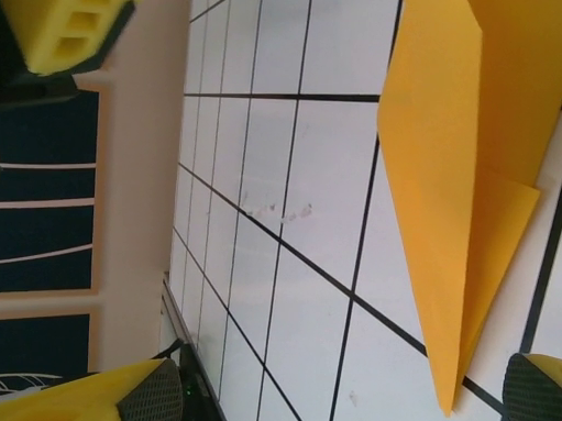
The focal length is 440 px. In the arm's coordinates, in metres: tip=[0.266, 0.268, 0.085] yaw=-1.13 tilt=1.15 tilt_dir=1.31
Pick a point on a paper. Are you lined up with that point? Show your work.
Paper: at (495, 22)
Going straight down, the gripper lands at: (554, 351)
Error right in the picture ≈ -0.001 m
Error up in the picture ≈ 0.106 m
Picture right, in the arm's axes = (cos(yaw), sin(yaw)) = (cos(-1.13), sin(-1.13)) = (0.427, -0.904)
Picture up, in the arm's axes = (-sin(yaw), cos(yaw)) = (0.904, 0.427)
Move = error right × picture right + error up × picture up = -0.001 × (0.427, -0.904) + 0.106 × (0.904, 0.427) = (0.095, 0.046) m
New position = tip + move = (0.266, 0.268) + (0.095, 0.046) = (0.361, 0.314) m
Length of the move = √(0.095² + 0.046²) = 0.106 m
Lined up (within 0.02 m)? 0.106 ≥ 0.02, so no
